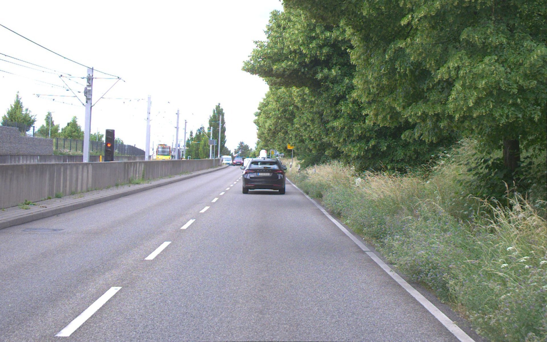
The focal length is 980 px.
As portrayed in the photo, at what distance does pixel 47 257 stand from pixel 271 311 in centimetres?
599

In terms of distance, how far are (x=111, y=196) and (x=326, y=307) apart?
2279 centimetres

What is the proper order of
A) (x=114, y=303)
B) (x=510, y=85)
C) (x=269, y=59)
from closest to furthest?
(x=114, y=303)
(x=510, y=85)
(x=269, y=59)

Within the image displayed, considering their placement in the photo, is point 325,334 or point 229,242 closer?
point 325,334

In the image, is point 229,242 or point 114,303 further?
point 229,242

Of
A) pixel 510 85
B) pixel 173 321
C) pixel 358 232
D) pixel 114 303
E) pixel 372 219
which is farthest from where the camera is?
pixel 358 232

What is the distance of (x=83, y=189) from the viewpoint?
31.3 metres

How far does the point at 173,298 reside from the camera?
10449 mm

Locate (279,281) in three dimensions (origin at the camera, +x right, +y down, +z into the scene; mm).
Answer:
(91, 1397, 12066)

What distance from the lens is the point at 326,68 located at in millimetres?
30033

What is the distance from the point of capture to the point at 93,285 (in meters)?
11.4

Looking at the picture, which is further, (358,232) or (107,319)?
(358,232)

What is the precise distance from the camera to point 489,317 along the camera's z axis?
26.7ft

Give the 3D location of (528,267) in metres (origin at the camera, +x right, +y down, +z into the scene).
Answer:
(2.23, 0.86, 8.46)

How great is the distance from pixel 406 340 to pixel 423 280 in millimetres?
3568

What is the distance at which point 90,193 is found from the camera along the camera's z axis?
32.2 metres

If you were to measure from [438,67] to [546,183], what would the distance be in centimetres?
286

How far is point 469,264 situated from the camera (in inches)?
395

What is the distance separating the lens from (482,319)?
348 inches

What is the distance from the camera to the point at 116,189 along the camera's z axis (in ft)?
117

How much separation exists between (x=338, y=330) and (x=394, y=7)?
32.0ft

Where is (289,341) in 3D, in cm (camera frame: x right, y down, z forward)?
(15, 144, 813)

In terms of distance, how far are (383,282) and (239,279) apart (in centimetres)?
180
